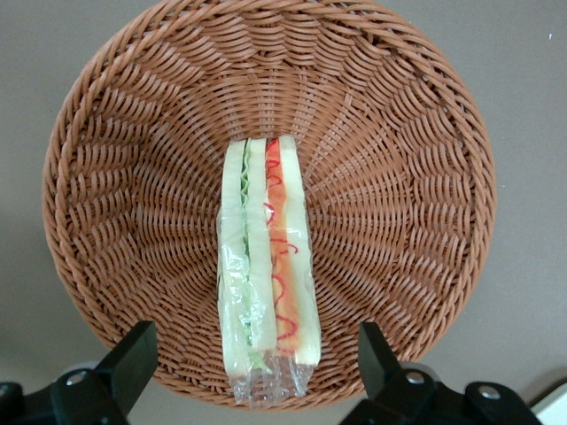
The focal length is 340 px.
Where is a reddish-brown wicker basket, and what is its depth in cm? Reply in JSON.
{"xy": [399, 169], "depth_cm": 25.9}
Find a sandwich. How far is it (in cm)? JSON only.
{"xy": [264, 270], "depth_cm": 18.5}
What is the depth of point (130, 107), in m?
0.226
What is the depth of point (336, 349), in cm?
28.0
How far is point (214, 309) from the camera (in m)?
0.285
